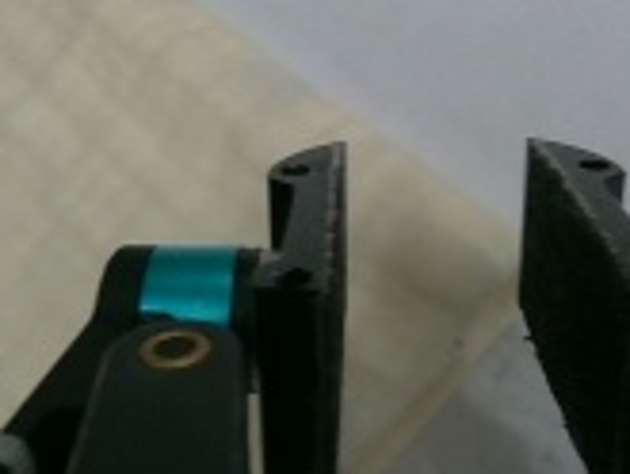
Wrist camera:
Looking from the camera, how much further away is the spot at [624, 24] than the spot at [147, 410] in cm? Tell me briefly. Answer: The spot at [624, 24] is 7.7 cm farther back.
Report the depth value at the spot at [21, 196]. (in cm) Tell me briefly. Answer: 15.4 cm or so.
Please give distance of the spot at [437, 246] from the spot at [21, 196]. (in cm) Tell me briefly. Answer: approx 8.1 cm
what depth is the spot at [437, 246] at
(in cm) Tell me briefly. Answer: About 11.6 cm.
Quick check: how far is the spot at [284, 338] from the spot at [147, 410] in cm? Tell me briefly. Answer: Best guess: 1.4 cm.
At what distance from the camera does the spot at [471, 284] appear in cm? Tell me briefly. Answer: The camera is 11.1 cm from the spot at [471, 284].
